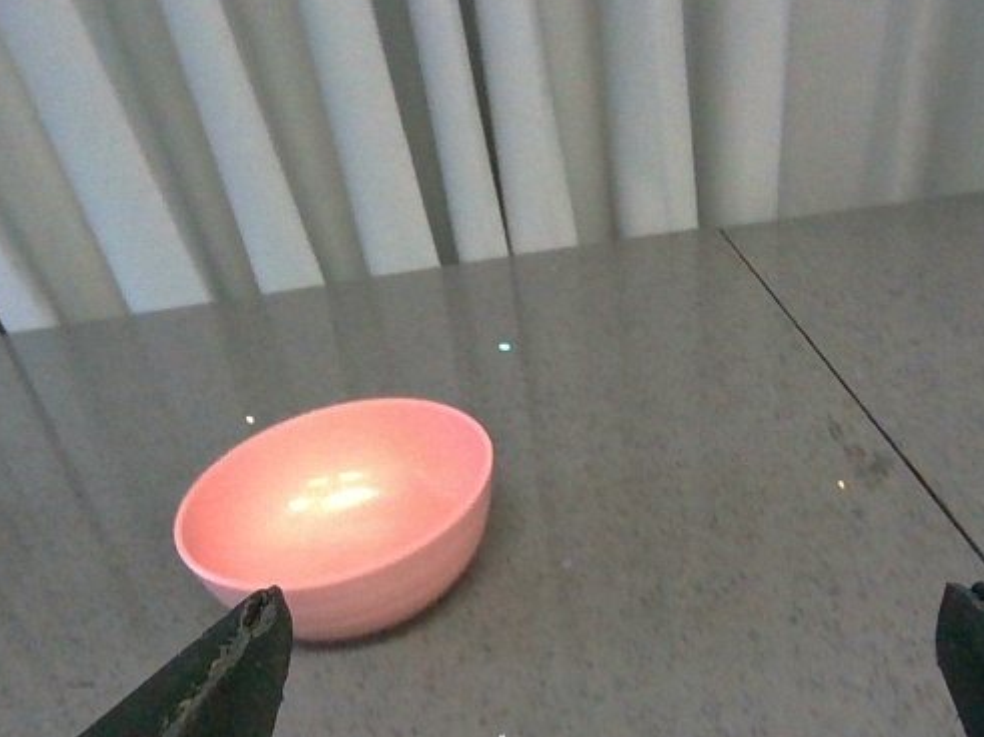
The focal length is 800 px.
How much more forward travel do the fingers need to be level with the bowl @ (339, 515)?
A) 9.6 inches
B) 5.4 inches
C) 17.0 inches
A
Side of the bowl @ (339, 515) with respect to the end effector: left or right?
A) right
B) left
B
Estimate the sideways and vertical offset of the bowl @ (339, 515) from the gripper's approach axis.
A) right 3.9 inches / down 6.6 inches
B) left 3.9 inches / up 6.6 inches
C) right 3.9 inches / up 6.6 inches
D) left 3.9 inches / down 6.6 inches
D
